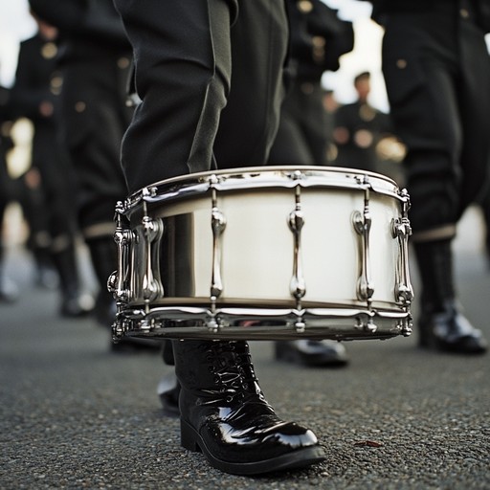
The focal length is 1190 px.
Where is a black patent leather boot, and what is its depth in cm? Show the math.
Pixel: (235, 413)
Opposite edges: (174, 343), (287, 469)
Span in pixels = √((287 − 174)² + (469 − 343)²) = 169 px
Real span ≈ 23.4 cm
Distance = focal length × real span ÷ span in pixels = 1190 × 23.4 ÷ 169 = 164.8 cm
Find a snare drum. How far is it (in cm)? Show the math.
Pixel: (263, 256)
Opposite edges: (120, 261), (407, 250)
Span in pixels = √((407 − 120)² + (261 − 250)²) = 287 px
Real span ≈ 36.2 cm
Distance = focal length × real span ÷ span in pixels = 1190 × 36.2 ÷ 287 = 150.1 cm
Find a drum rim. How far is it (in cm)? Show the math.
Pixel: (255, 171)
Opposite edges: (117, 206), (389, 177)
Span in pixels = √((389 − 117)² + (206 − 177)²) = 274 px
Real span ≈ 34.7 cm
Distance = focal length × real span ÷ span in pixels = 1190 × 34.7 ÷ 274 = 150.7 cm
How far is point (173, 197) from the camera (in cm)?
152.6
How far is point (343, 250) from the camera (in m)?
1.499
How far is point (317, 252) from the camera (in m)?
1.487
